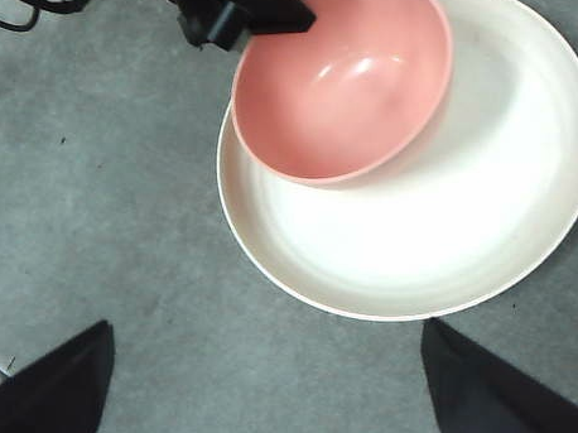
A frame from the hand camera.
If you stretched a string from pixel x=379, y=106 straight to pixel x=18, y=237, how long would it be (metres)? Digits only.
0.264

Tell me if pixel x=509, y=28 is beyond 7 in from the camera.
Yep.

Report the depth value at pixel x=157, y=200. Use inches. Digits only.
14.6

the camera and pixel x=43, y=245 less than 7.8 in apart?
Nope.

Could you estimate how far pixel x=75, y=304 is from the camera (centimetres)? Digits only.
36.5

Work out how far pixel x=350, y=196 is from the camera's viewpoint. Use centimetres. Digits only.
33.1

